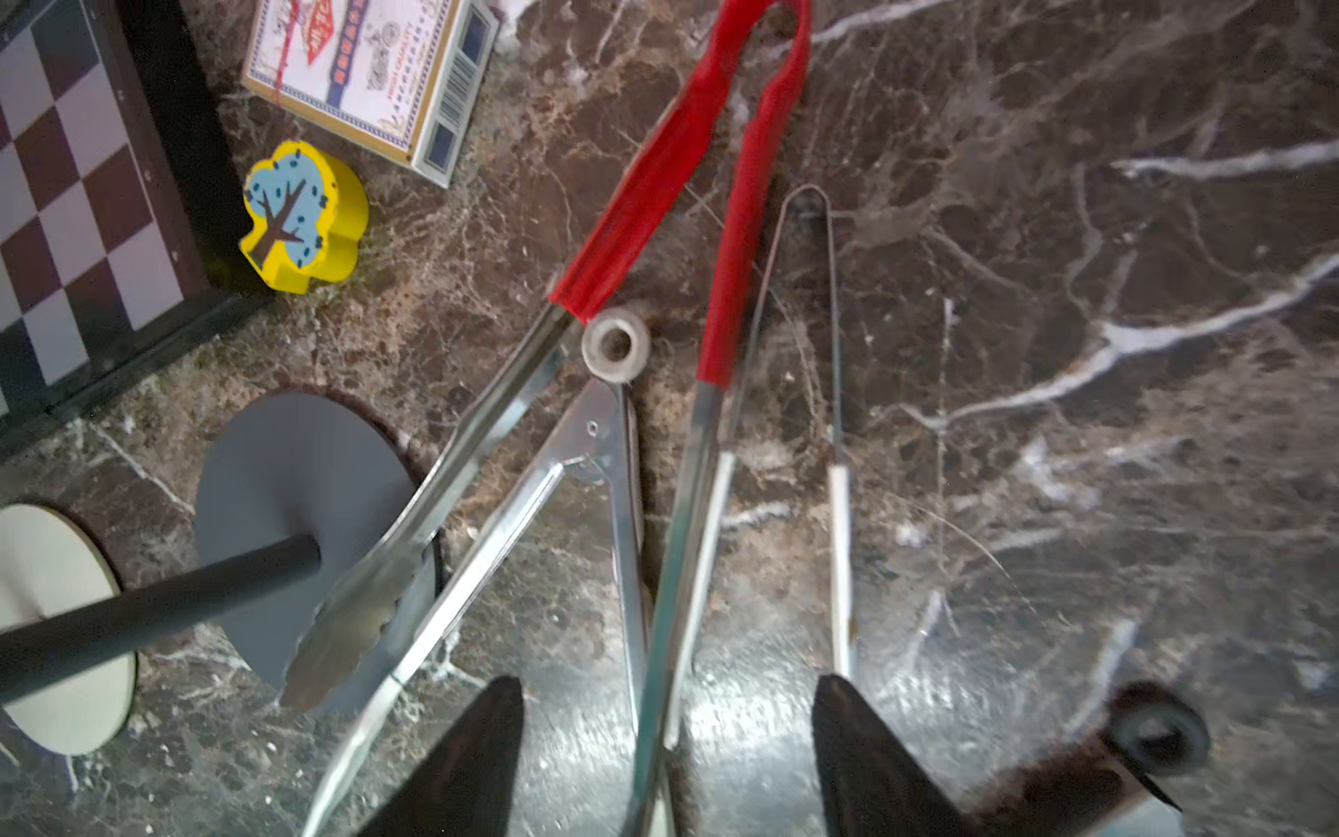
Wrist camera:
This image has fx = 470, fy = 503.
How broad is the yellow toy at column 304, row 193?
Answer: 4.8 cm or so.
